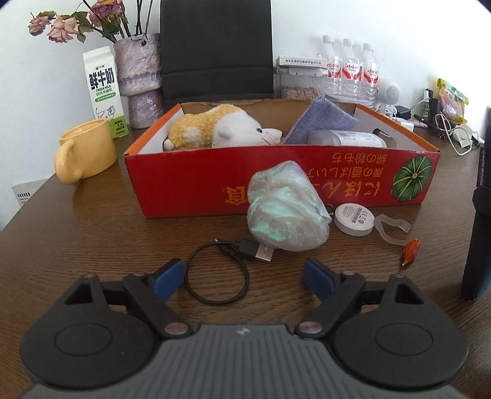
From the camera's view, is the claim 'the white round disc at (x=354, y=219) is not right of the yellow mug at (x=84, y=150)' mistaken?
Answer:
Yes.
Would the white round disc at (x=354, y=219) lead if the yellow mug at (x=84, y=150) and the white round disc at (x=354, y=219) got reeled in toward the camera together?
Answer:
Yes.
